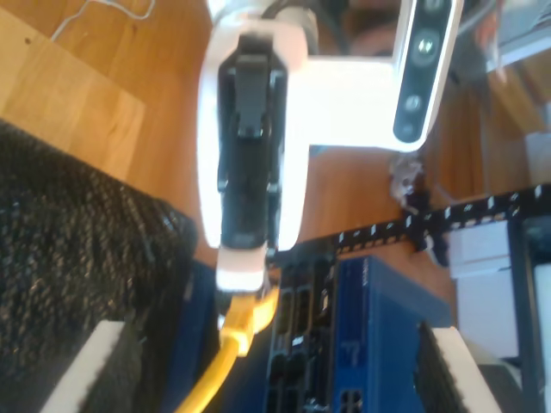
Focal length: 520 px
### Quick one: point (199, 43) nearer the lens than the wooden floor @ (345, 189)?
Yep

### Quick one: the perforated black rail @ (430, 219) nearer the lens than point (3, 264)?
Nope

### Quick one: point (26, 318) nearer the lens than point (485, 137)?
Yep

